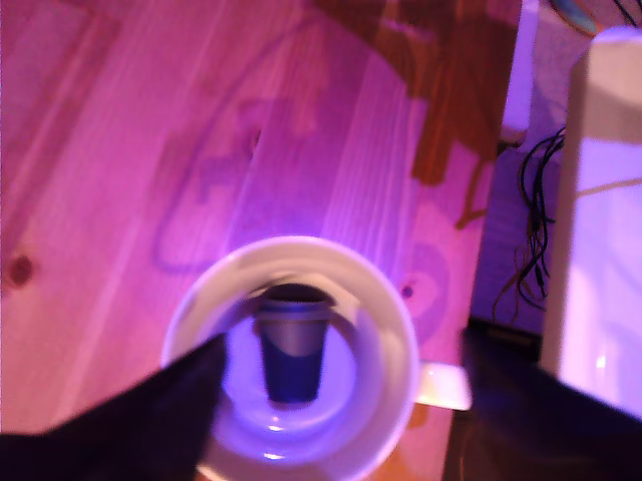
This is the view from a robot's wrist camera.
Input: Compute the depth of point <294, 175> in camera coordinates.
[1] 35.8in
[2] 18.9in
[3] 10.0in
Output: 3
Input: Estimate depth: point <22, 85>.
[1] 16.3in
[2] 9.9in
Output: 2
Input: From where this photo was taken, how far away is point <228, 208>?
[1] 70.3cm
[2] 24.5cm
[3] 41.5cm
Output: 2
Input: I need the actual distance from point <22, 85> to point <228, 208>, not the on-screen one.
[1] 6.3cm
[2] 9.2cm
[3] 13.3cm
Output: 3
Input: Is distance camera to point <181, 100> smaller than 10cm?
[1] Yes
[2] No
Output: 2
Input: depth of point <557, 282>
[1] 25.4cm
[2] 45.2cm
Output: 1
